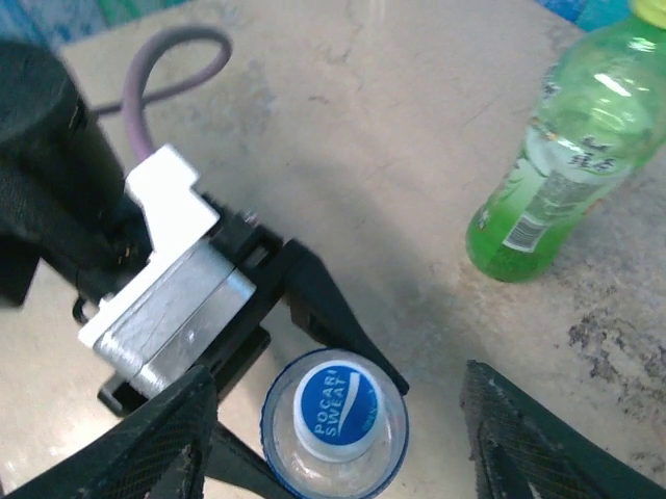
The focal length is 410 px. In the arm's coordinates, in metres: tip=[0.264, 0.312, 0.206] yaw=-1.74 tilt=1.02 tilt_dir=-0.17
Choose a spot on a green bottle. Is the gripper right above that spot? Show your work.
Green bottle: at (551, 176)
Where the gripper would land: (338, 412)
Gap right in the image ≈ 0.120 m
Gap up in the image ≈ 0.131 m
Image right, in the arm's axes = (cos(yaw), sin(yaw)) = (cos(-1.74), sin(-1.74)) = (-0.168, -0.986)
Image up, in the arm's axes = (-sin(yaw), cos(yaw)) = (0.986, -0.168)
Move = gap right * image right + gap up * image up = 0.120 * (-0.168, -0.986) + 0.131 * (0.986, -0.168) = (0.109, -0.140) m
Target = tip + move = (0.264, 0.312) + (0.109, -0.140) = (0.373, 0.172) m
Distance to move = sqrt(0.109^2 + (-0.140)^2) = 0.177 m
Lined up (within 0.02 m)? 0.177 >= 0.02, so no
